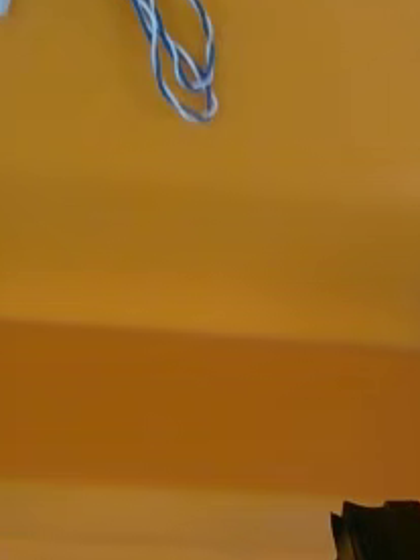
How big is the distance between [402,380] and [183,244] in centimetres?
7.7

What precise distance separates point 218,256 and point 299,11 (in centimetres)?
7.6

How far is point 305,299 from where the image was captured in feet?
0.83

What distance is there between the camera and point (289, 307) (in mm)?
255

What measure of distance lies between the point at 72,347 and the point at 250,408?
0.06 meters

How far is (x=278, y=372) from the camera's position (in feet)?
0.81

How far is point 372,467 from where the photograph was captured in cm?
21.7

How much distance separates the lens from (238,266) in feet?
0.81

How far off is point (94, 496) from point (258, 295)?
0.08 meters

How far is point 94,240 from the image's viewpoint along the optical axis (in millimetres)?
239

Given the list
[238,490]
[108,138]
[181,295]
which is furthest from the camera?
[181,295]

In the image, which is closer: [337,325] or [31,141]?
[31,141]

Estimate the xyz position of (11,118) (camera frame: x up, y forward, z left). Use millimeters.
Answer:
(45, 220, 56)

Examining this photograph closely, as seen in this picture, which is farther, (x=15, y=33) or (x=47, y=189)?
(x=47, y=189)

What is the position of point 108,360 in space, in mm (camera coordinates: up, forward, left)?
(-23, 242, 30)

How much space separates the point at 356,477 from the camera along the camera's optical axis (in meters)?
0.21

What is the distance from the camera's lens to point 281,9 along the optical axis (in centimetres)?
21.3

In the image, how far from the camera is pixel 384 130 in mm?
232

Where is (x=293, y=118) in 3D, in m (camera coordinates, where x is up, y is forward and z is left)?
(0.046, 0.228, -0.024)

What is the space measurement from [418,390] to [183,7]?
131 mm

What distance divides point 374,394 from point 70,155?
0.367 feet

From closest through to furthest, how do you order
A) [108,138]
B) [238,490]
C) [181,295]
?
[238,490], [108,138], [181,295]
